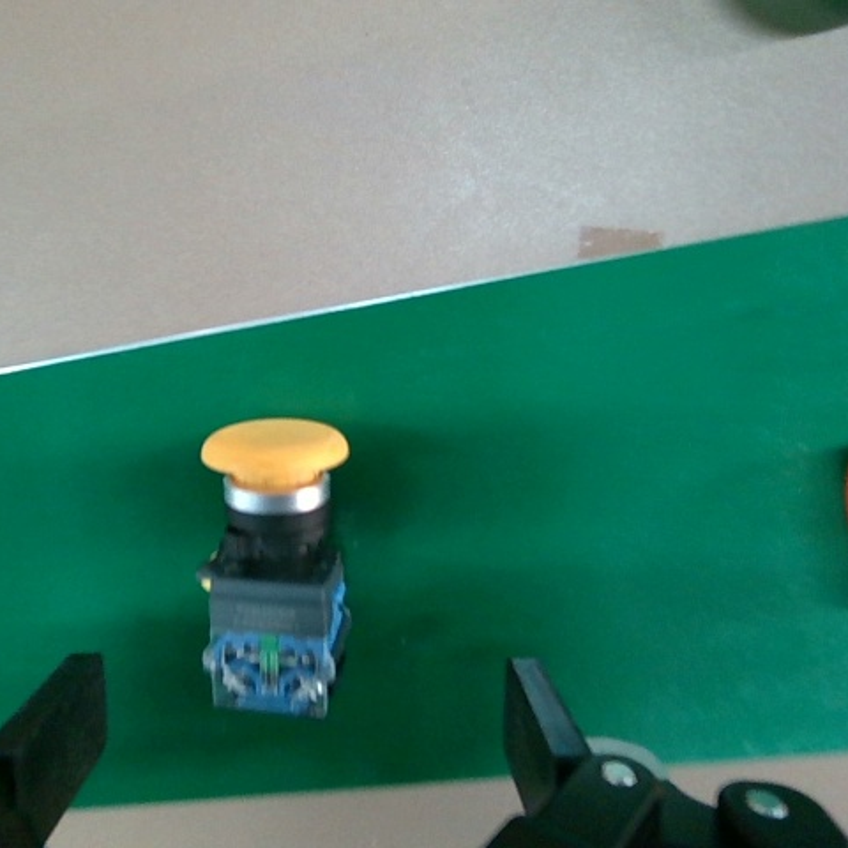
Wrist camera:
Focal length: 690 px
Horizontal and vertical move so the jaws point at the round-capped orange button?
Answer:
left 0.010m; up 0.023m
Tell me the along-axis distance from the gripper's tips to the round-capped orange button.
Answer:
~0.013m
